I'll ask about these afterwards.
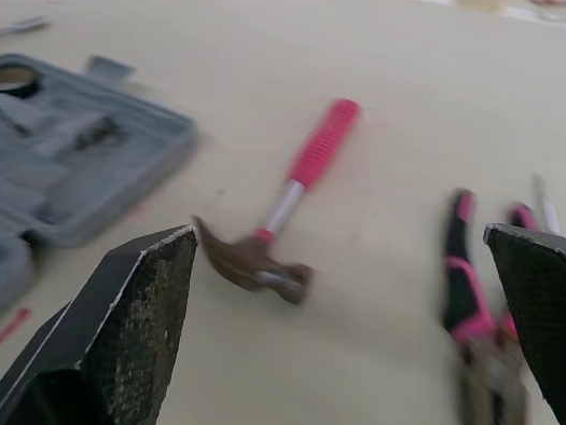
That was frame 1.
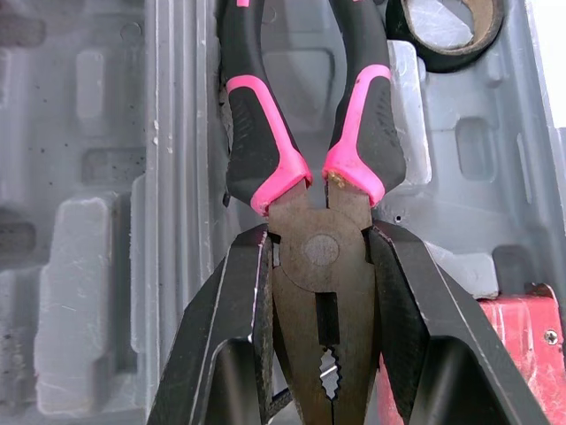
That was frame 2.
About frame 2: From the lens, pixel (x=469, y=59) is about 0.122 meters away.
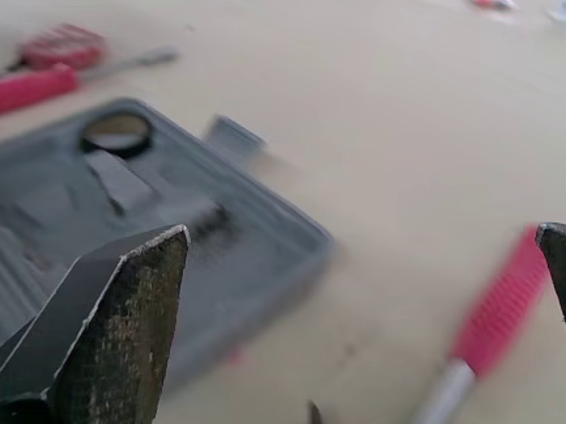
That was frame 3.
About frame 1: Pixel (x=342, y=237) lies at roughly 0.234 meters from the camera.
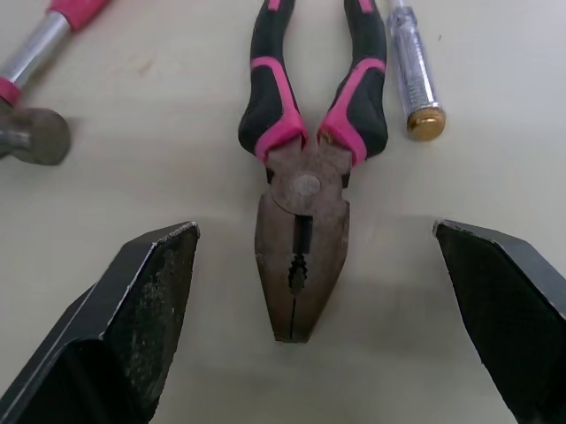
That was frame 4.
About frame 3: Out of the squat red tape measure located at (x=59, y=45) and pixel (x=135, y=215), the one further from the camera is the squat red tape measure located at (x=59, y=45).
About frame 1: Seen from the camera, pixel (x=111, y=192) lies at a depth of 0.236 meters.
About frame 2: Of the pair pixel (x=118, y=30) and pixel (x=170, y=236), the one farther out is pixel (x=118, y=30).
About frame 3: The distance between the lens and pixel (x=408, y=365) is 0.205 meters.
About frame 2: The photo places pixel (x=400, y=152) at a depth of 0.094 meters.
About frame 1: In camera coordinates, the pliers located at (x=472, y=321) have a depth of 0.190 meters.
